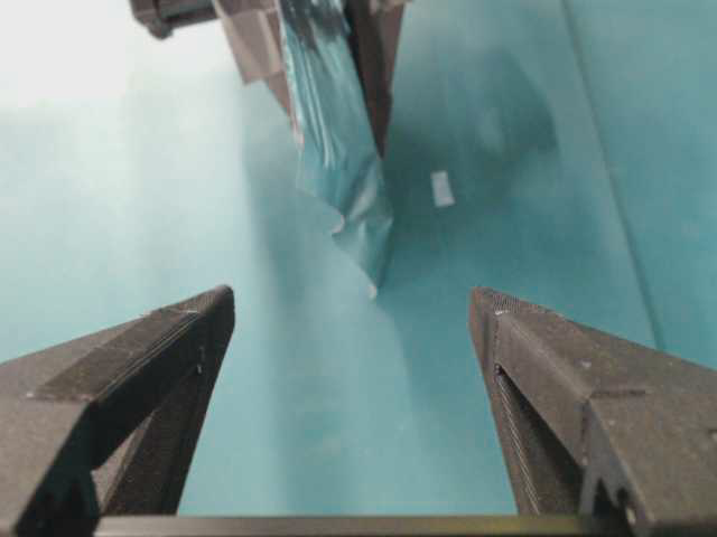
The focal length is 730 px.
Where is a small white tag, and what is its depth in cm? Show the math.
Position in the image: (443, 188)
Endpoints: (436, 170), (446, 207)
Span in pixels = sqrt((446 - 436)^2 + (207 - 170)^2) = 38 px
Real span: about 2.1 cm
Distance = focal length * real span / span in pixels = 730 * 2.1 / 38 = 40.3 cm
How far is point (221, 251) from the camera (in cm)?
37.5
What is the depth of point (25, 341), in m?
0.367
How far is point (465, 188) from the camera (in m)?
0.379
